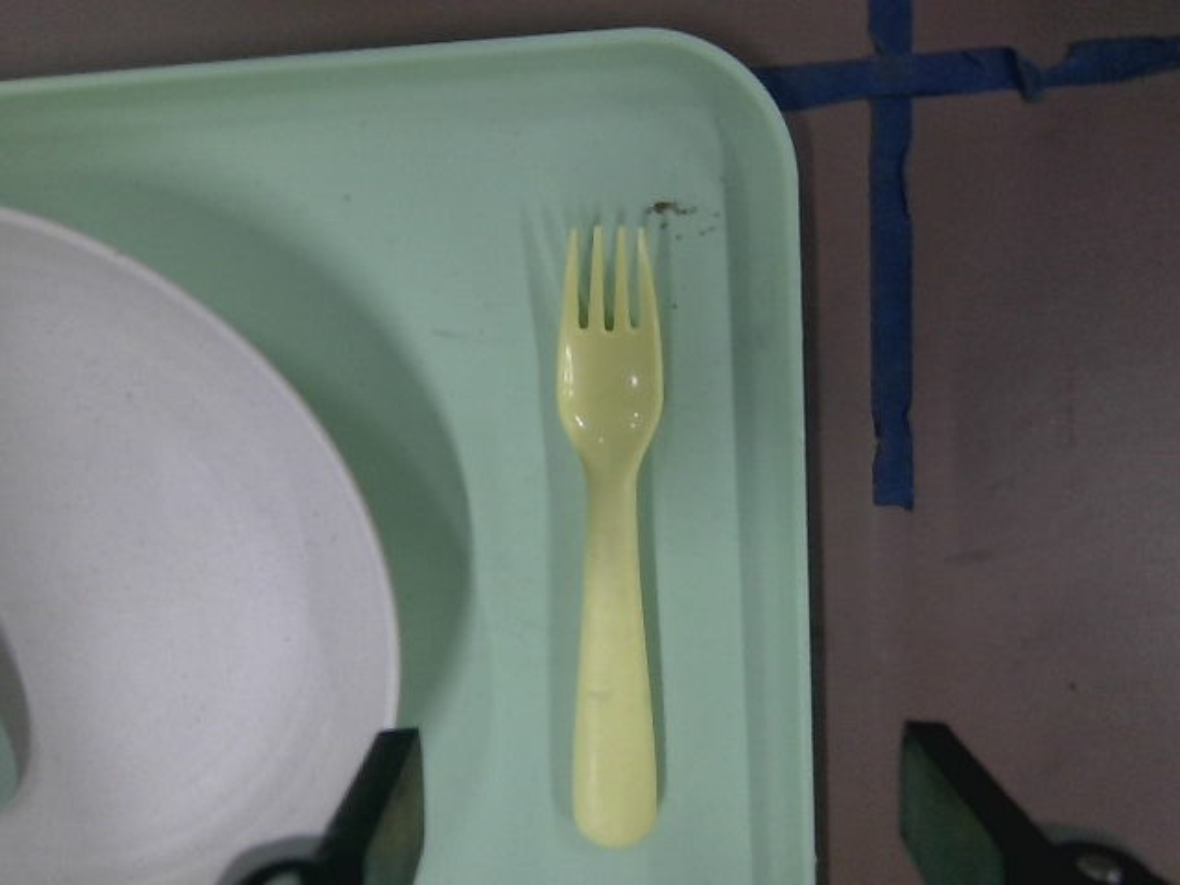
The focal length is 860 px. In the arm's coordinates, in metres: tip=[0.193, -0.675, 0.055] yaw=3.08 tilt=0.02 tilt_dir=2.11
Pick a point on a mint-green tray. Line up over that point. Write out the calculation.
Mint-green tray: at (371, 211)
Going straight down, the gripper lands at: (640, 646)
Gap right in the image ≈ -0.062 m
Gap up in the image ≈ 0.109 m
Image right, in the arm's axes = (cos(yaw), sin(yaw)) = (cos(3.08), sin(3.08)) = (-0.998, 0.062)
Image up, in the arm's axes = (-sin(yaw), cos(yaw)) = (-0.062, -0.998)
Move = gap right · image right + gap up · image up = -0.062 · (-0.998, 0.062) + 0.109 · (-0.062, -0.998) = (0.055, -0.113) m
Target = tip + move = (0.193, -0.675) + (0.055, -0.113) = (0.248, -0.788) m
Length of the move = √(0.055² + (-0.113)²) = 0.126 m
Lined up to begin with (within 0.02 m)? 0.126 ≥ 0.02, so no
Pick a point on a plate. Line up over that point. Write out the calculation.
Plate: at (198, 627)
Going straight down, the gripper lands at: (640, 646)
Gap right in the image ≈ -0.113 m
Gap up in the image ≈ 0.008 m
Image right, in the arm's axes = (cos(yaw), sin(yaw)) = (cos(3.08), sin(3.08)) = (-0.998, 0.062)
Image up, in the arm's axes = (-sin(yaw), cos(yaw)) = (-0.062, -0.998)
Move = gap right · image right + gap up · image up = -0.113 · (-0.998, 0.062) + 0.008 · (-0.062, -0.998) = (0.112, -0.015) m
Target = tip + move = (0.193, -0.675) + (0.112, -0.015) = (0.305, -0.690) m
Length of the move = √(0.112² + (-0.015)²) = 0.113 m
Lined up to begin with (within 0.02 m)? 0.113 ≥ 0.02, so no
